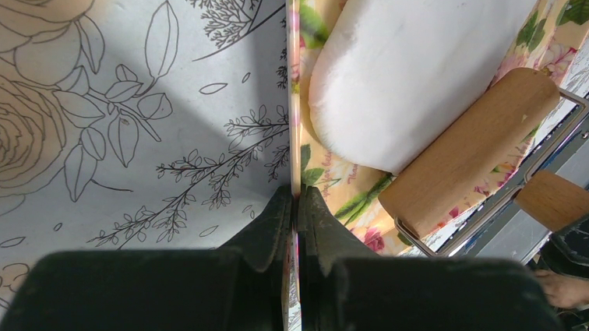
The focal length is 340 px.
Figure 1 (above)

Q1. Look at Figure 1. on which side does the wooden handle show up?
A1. right

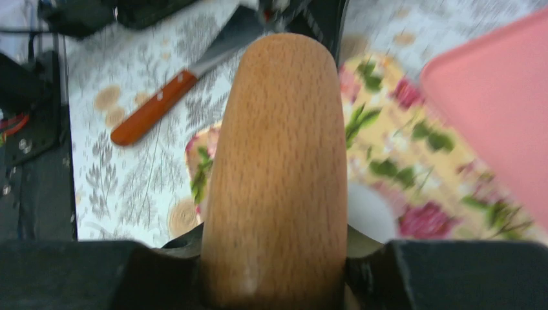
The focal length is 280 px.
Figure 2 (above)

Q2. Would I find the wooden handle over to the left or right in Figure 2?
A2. left

